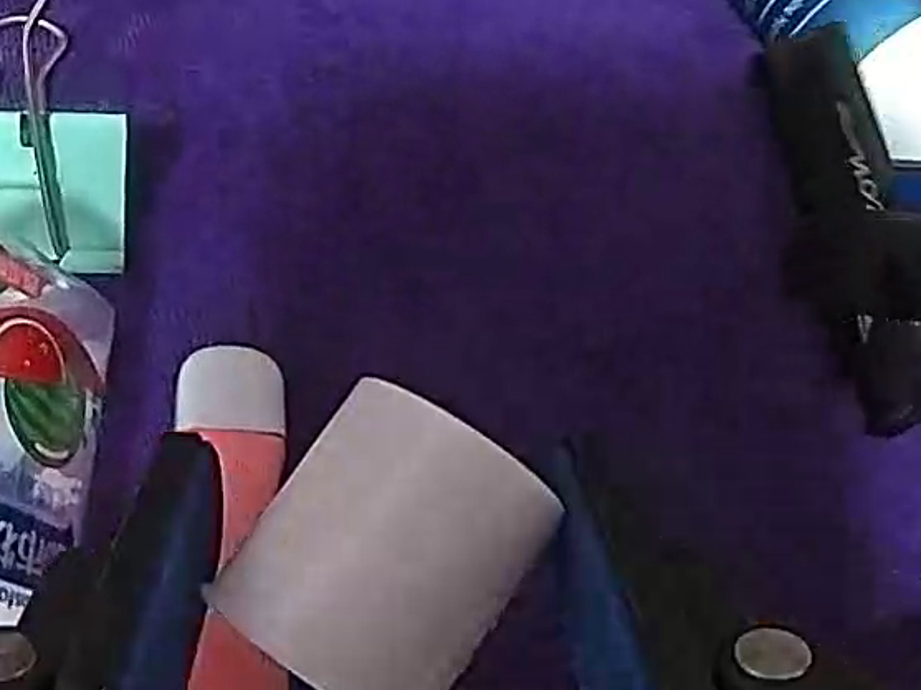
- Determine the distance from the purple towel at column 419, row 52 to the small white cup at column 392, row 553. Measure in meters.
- 0.124 metres
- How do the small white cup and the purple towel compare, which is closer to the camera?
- The small white cup
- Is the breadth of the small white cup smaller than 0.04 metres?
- Yes
